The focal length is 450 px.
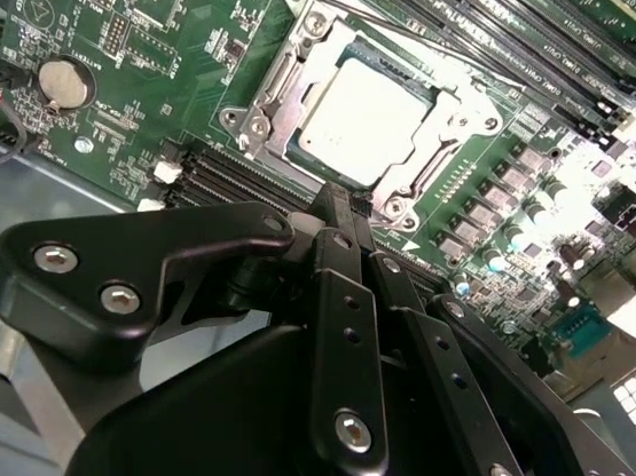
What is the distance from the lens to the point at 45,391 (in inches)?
2.60

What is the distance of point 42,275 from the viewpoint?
0.067 meters

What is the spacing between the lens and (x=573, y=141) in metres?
0.193

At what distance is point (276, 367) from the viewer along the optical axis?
7.8cm

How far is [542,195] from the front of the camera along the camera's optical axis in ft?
0.673

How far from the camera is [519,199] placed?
0.206 metres

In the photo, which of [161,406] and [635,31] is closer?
[161,406]

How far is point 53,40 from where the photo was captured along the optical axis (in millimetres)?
181

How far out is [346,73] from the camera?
175mm

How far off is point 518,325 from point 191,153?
187mm

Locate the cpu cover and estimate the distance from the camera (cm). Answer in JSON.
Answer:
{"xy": [441, 139], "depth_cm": 19.1}

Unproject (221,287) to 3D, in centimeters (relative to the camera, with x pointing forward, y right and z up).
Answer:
(10.6, -2.3, -1.2)

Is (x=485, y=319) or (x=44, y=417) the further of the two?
(x=485, y=319)

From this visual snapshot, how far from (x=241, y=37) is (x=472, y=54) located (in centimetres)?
9.0

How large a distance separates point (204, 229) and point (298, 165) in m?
0.108

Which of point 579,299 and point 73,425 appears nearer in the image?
point 73,425

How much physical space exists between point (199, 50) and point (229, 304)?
120 mm

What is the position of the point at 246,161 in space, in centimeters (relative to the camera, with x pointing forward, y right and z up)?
(20.2, -3.2, 3.4)
